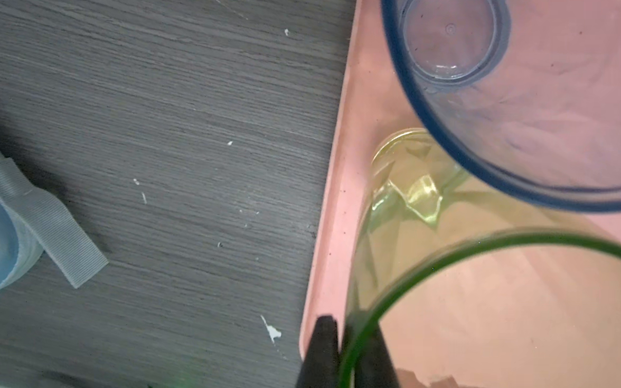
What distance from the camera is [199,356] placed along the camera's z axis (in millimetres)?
283

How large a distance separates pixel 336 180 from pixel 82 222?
0.580 ft

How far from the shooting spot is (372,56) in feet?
0.627

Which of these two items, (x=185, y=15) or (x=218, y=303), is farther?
(x=218, y=303)

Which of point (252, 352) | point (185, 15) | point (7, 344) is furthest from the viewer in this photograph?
point (7, 344)

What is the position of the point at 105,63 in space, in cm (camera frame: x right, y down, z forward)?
(-12.5, -7.6, 22.0)

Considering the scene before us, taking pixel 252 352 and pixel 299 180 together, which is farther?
pixel 252 352

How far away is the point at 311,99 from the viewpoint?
0.208 meters

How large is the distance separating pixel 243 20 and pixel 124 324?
0.219 metres

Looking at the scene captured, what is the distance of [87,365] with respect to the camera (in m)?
0.301

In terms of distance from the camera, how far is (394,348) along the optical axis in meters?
0.126

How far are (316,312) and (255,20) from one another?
0.180 metres

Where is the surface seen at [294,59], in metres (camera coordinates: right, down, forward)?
(-0.009, -0.074, 0.201)

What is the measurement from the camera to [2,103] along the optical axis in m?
0.240

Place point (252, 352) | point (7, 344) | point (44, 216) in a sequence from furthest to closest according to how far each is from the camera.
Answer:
1. point (7, 344)
2. point (252, 352)
3. point (44, 216)

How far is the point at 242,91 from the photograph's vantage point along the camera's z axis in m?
0.213

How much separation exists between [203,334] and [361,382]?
8.85 inches

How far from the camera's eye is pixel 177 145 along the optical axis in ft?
0.758

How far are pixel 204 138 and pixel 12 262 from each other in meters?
0.131

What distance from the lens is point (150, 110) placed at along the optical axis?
0.226 metres

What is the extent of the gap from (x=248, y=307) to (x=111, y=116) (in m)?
0.148

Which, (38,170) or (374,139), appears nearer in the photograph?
(374,139)

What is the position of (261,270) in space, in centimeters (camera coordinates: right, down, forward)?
(-3.1, 4.6, 25.2)
